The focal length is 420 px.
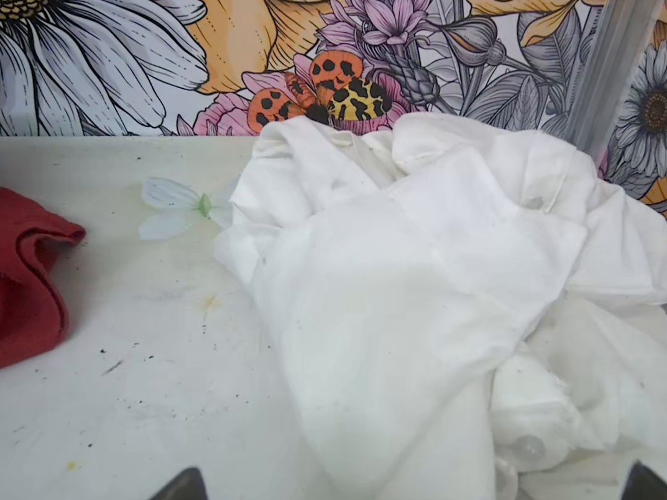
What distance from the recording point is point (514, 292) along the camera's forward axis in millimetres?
168

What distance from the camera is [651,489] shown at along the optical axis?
7.1 cm

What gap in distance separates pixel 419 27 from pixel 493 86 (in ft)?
0.35

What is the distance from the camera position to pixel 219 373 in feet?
0.82

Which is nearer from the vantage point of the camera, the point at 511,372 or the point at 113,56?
the point at 511,372

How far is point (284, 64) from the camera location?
440mm

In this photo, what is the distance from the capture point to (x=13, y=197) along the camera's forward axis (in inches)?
13.20

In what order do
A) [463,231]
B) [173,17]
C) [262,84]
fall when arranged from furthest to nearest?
1. [262,84]
2. [173,17]
3. [463,231]

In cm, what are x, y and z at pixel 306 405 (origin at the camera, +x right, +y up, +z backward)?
(-0.9, -5.5, -16.3)

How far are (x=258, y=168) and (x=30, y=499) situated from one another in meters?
0.18

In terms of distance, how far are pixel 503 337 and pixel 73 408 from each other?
0.719 ft

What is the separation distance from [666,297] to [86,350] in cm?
35.1

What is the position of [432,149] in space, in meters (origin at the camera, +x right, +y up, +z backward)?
(0.062, 0.058, -0.250)

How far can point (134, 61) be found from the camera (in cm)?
44.5

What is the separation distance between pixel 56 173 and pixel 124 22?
14.1 centimetres

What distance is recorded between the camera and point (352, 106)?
0.46m

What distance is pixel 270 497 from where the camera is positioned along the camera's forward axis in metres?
0.20

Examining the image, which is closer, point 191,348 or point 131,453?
point 131,453

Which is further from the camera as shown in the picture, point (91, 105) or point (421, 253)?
point (91, 105)

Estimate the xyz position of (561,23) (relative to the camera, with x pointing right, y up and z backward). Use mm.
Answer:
(239, 222, -399)

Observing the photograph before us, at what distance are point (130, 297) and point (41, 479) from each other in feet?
0.34

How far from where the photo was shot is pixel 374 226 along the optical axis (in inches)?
7.67

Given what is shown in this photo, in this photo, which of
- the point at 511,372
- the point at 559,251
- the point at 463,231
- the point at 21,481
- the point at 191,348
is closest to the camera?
the point at 511,372
